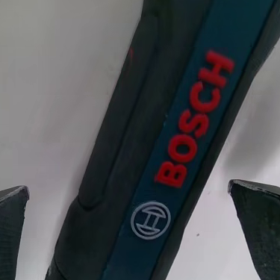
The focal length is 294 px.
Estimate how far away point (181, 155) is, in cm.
7.8
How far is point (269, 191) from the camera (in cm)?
8.1
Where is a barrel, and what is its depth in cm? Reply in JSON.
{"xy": [183, 148], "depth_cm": 7.7}
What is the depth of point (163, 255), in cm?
8.8
